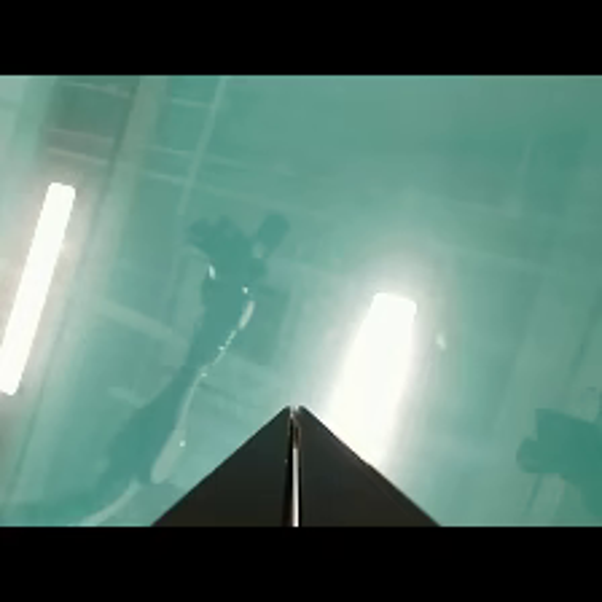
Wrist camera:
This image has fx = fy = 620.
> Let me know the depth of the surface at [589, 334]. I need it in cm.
38.8 cm.
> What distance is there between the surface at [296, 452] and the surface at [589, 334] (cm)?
31.8 cm.
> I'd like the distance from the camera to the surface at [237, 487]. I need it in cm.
11.6 cm.
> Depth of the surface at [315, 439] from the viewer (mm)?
141 mm.
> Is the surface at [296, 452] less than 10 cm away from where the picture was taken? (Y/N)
N.
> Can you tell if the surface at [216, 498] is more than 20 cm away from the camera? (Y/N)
N.
